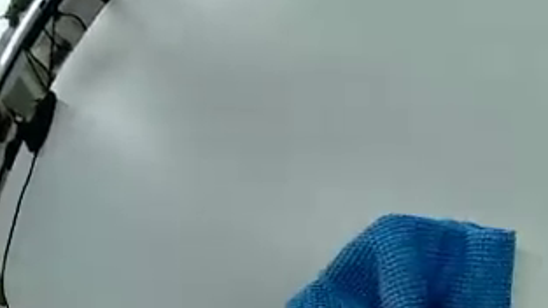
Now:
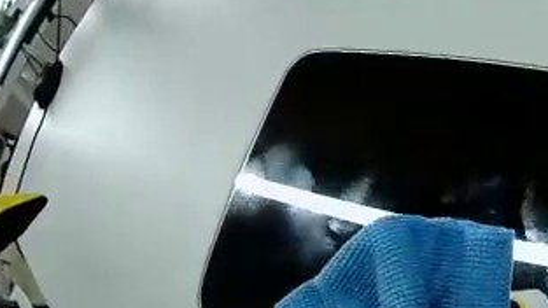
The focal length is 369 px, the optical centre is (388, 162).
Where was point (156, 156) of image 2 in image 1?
out of view
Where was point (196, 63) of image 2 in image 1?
[210, 224]
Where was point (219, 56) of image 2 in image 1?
[243, 230]
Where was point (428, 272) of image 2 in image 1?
moved
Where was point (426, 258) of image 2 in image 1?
moved
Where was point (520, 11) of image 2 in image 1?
out of view
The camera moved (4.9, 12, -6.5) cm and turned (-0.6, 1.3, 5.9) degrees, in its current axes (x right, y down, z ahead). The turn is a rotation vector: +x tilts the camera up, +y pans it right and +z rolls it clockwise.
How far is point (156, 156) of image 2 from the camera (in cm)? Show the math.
Match in image 1: out of view, so can't triangulate
Depth by eye ≈ 22.4 cm
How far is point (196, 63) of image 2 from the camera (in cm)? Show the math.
Match in image 1: (210, 224)
Lens distortion: too large to triangulate
Depth by eye ≈ 25.1 cm
